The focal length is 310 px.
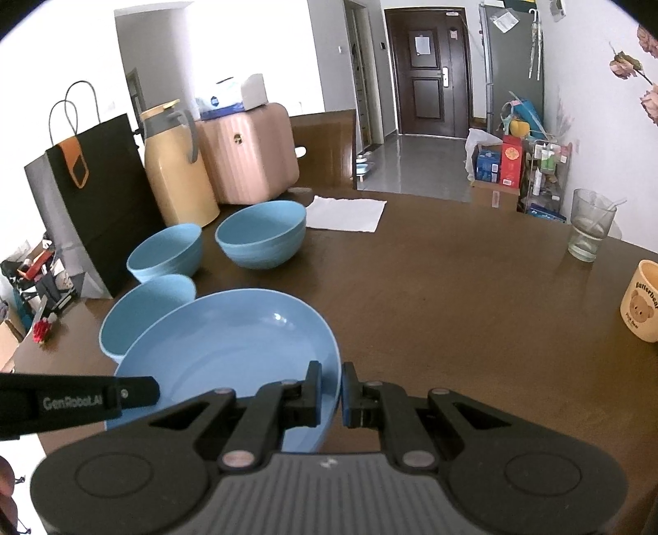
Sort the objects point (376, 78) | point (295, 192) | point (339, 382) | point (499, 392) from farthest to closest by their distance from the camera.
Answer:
point (376, 78), point (295, 192), point (499, 392), point (339, 382)

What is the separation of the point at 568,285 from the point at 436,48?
15.334ft

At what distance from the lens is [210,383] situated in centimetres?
17.0

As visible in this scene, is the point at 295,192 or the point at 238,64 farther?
the point at 238,64

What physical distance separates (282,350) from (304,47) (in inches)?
116.76

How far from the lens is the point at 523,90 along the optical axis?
6.084ft

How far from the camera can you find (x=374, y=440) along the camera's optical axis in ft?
0.835

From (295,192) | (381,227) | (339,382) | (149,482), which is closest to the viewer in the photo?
(149,482)

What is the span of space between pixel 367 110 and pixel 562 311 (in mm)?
4080

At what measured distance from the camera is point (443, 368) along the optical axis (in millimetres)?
302

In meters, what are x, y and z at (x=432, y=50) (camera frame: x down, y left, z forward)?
(-3.593, -1.487, 3.166)

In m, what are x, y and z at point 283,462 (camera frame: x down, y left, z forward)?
(0.033, 0.009, 0.054)

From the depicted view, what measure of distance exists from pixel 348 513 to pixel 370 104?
14.469 ft

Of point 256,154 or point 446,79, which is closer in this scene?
point 256,154

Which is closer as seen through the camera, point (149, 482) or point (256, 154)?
point (149, 482)

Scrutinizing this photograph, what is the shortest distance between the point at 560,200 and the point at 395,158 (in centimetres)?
224.9

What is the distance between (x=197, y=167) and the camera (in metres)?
0.604

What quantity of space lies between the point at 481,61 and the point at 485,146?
2.841 meters

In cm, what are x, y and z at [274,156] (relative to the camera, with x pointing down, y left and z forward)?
(-31.6, 12.4, 62.9)

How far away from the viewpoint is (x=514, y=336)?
0.315 m

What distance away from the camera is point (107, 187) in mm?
466

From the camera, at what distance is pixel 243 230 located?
517mm

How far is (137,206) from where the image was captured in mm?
568
